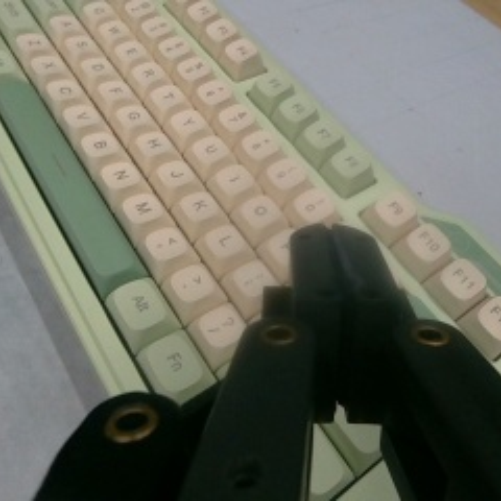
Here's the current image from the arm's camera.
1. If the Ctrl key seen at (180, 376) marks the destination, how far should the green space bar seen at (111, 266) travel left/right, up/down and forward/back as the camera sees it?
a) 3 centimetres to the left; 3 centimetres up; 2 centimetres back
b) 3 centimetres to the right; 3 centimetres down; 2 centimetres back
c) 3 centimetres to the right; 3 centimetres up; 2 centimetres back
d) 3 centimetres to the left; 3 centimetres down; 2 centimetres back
b
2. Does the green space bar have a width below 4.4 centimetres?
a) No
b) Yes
b
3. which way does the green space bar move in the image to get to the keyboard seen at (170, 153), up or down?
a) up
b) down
a
